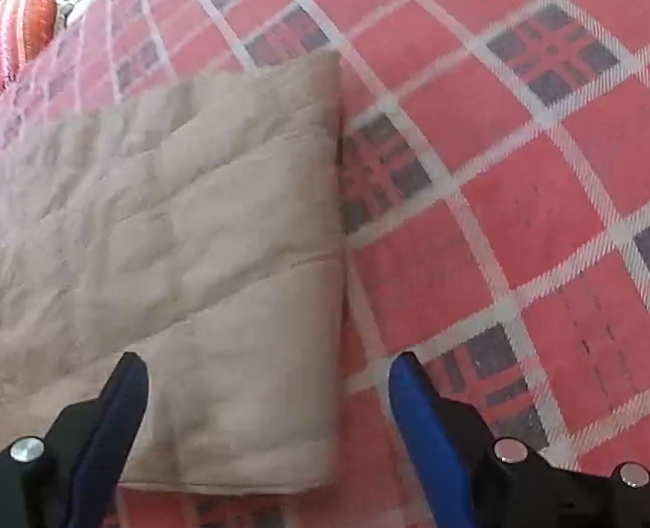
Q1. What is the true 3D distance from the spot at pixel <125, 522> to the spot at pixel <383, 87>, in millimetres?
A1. 240 millimetres

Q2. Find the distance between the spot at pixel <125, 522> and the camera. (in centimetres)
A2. 18.4 centimetres

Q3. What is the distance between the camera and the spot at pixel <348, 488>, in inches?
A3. 5.8 inches

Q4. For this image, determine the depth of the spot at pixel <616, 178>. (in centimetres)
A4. 13.7 centimetres

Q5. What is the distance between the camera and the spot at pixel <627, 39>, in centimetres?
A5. 14.6 centimetres

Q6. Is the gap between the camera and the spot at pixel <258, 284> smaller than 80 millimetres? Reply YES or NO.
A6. NO

